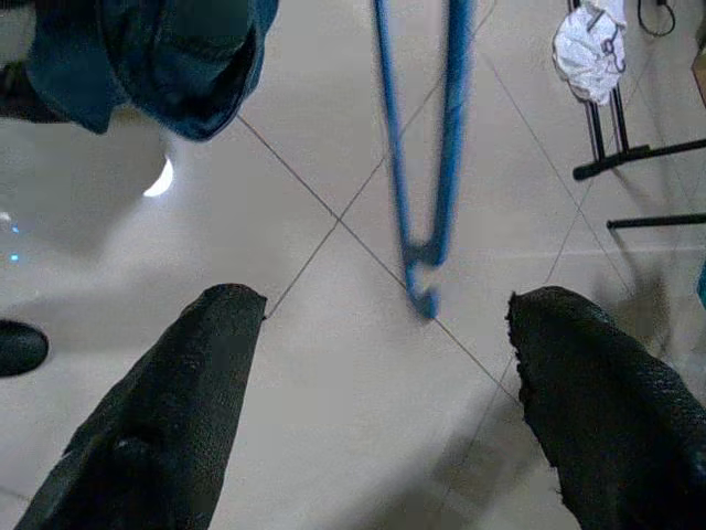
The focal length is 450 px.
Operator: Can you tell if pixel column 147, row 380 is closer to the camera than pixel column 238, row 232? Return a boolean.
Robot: true
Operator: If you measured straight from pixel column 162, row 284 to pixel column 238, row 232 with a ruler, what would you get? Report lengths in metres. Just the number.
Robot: 0.131
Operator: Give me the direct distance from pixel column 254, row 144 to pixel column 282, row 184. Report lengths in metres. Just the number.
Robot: 0.076
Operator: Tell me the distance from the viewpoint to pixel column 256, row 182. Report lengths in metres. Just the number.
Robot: 0.687
